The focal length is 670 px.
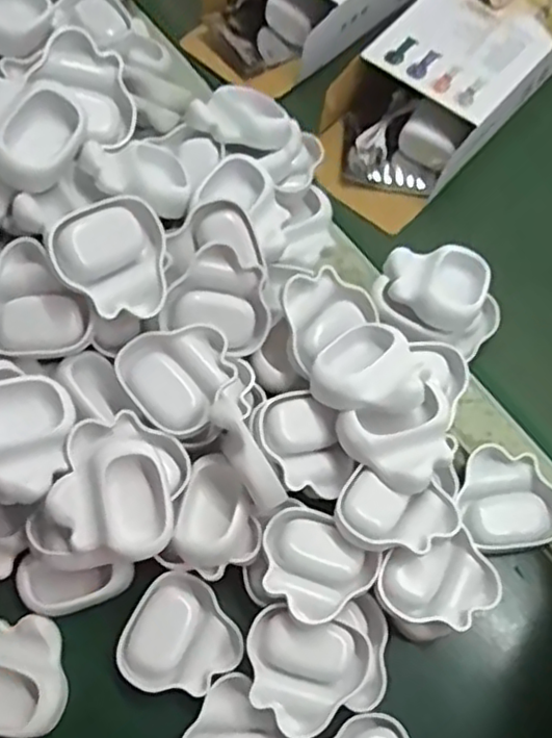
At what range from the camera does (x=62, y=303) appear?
1.231 ft

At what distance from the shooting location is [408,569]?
0.349 metres

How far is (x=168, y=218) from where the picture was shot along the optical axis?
39.9cm

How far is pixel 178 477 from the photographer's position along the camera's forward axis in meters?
0.361

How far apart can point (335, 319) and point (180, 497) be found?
142 millimetres

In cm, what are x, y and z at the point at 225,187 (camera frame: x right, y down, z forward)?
(-3.1, -10.5, 42.9)

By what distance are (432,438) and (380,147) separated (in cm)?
23.8

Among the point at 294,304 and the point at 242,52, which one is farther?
the point at 242,52

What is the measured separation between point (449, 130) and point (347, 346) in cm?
18.1

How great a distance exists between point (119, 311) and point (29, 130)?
111 millimetres

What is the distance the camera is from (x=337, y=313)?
0.413 m

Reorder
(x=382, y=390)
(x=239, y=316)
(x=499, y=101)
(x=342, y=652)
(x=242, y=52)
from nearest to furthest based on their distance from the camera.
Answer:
(x=342, y=652), (x=382, y=390), (x=239, y=316), (x=499, y=101), (x=242, y=52)

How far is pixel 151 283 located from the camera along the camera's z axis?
385 mm

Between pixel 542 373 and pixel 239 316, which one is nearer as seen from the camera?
pixel 239 316

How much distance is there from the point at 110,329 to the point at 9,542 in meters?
0.134

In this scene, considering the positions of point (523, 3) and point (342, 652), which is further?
point (523, 3)

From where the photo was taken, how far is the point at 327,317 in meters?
0.412

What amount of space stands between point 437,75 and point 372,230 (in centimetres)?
10.6

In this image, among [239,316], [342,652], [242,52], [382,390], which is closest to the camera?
[342,652]

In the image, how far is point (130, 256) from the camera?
1.246 ft

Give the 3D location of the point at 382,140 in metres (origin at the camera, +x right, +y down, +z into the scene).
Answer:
(0.075, -0.156, 0.507)

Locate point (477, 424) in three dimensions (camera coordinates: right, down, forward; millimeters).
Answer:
(126, 38, 420)

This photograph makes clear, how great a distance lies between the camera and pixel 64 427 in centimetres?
35.2
